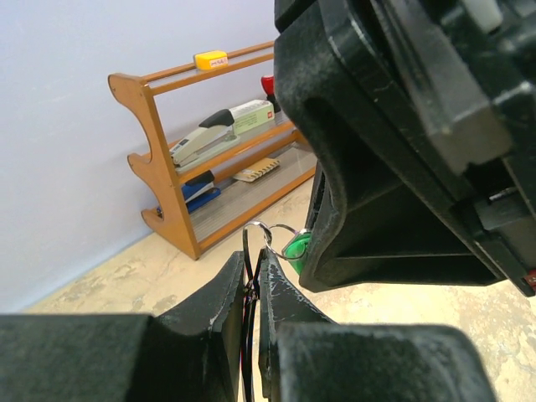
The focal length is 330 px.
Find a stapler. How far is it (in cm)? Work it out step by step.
Position in the image: (231, 126)
Edges: (213, 114), (229, 147)
Apparent span = sqrt((229 - 213)^2 + (147 - 114)^2) = 37 px
True span ≈ 6.3 cm
Depth = focal length * true span / apparent span = 330 * 6.3 / 37 = 56.2 cm
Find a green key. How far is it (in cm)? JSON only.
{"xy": [295, 250], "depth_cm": 13.5}
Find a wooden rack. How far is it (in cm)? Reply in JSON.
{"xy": [193, 234], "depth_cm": 54.1}
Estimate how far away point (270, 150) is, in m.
0.88
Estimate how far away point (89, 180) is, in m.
0.58
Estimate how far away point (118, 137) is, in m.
0.60
